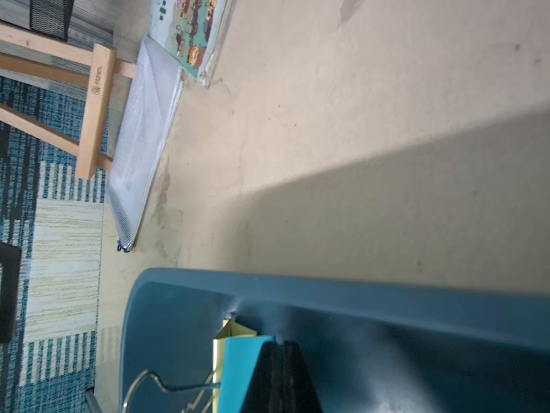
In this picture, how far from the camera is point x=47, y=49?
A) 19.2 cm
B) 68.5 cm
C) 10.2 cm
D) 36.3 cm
D) 36.3 cm
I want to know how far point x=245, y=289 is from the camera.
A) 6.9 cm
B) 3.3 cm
A) 6.9 cm
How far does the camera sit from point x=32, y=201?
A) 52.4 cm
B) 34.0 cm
A) 52.4 cm
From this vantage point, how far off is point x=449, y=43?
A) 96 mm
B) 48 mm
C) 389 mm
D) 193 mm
A) 96 mm
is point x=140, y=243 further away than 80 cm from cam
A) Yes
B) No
B) No
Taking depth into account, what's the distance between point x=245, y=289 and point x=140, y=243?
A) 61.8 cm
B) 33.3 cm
B) 33.3 cm
